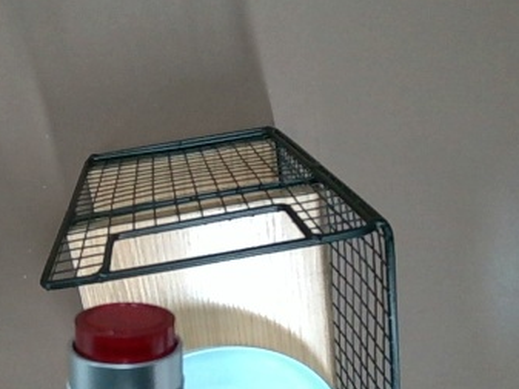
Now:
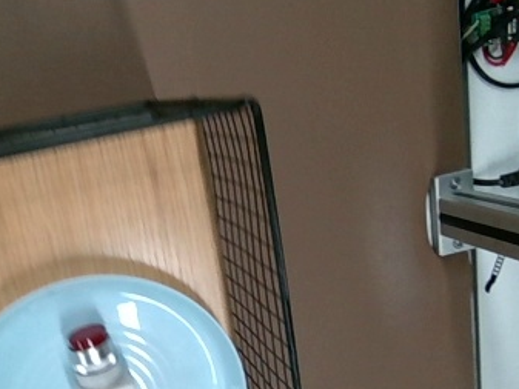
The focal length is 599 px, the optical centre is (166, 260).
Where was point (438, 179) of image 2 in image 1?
out of view
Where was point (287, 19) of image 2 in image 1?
[424, 42]
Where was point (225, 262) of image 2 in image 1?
[335, 327]
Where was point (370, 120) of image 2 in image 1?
[505, 150]
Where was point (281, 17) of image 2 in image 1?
[418, 40]
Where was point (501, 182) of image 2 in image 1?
out of view
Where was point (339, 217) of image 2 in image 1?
[457, 248]
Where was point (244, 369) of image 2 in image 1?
out of view
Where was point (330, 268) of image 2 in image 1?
[440, 298]
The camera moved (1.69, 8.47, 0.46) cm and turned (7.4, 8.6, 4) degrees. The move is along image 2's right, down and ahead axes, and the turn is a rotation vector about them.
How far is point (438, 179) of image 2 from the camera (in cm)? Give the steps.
In image 1: out of view, so can't triangulate
Estimated depth ≈ 56.1 cm
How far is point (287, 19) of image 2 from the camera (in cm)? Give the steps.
In image 1: (424, 42)
Lens distortion: small
Corrected for the turn = (424, 42) rotated by (-7.4, -8.6, -4) degrees = (304, 122)
Parallax in y = 122 − 19 = 103 px
Pixels from centre = 122 − 260 = -138 px
Depth = (focal length × move down − pixels from centre × move ahead) / parallax = (599 × 8.47 − (-138) × 0.46) / 103 = (5073.53 − (-63.48)) / 103 = 5137.01 / 103 = 49.9 cm
